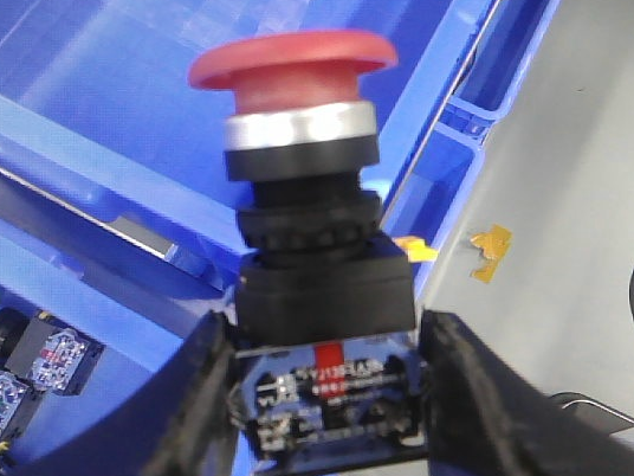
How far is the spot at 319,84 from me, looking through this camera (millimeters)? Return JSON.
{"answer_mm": 97}
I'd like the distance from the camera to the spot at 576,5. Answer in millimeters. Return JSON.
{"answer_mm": 1492}
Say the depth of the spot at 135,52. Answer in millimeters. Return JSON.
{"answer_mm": 438}
